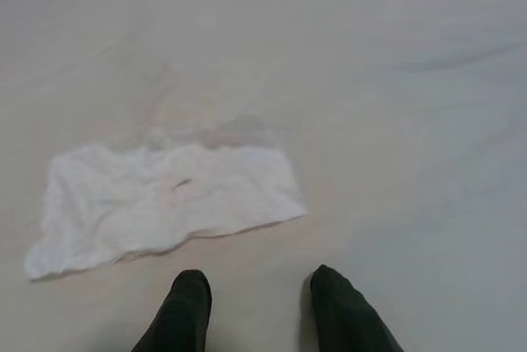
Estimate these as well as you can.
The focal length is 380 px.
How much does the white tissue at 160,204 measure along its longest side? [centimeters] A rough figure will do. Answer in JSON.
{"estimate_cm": 8}
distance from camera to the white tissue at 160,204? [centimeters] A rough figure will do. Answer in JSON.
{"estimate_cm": 12}
